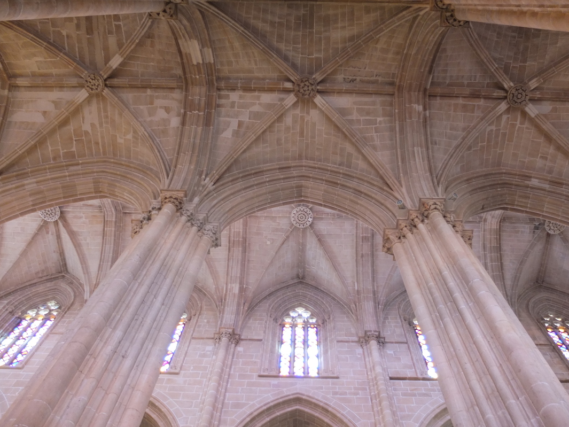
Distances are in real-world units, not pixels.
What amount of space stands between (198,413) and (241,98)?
8113mm

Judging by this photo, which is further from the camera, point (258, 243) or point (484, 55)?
point (258, 243)

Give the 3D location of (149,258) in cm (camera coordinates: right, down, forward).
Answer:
(-236, 78, 785)

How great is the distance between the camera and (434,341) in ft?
22.5

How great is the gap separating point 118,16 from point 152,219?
527 centimetres

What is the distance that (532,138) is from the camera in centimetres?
1165

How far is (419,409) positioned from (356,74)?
29.0 feet

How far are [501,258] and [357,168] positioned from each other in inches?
261

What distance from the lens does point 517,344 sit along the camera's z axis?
5732mm

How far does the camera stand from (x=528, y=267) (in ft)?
49.3

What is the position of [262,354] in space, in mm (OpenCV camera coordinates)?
(-645, 4056, 12881)

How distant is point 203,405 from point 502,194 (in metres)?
9.20

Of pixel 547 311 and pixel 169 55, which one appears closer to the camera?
pixel 169 55

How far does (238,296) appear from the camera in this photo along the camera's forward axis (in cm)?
1448

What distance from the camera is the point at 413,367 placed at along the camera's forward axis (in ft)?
40.5

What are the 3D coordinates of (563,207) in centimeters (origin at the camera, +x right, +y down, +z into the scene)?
(693, -15, 1089)

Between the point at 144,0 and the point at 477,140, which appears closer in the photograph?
the point at 144,0

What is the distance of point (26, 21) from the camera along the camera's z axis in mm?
10534

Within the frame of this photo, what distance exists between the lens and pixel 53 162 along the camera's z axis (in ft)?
37.4

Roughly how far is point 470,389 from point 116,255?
39.9 ft

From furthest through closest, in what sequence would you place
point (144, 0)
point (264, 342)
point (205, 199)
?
point (264, 342), point (205, 199), point (144, 0)

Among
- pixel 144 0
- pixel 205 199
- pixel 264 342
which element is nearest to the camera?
pixel 144 0

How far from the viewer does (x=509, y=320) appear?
6.26 meters
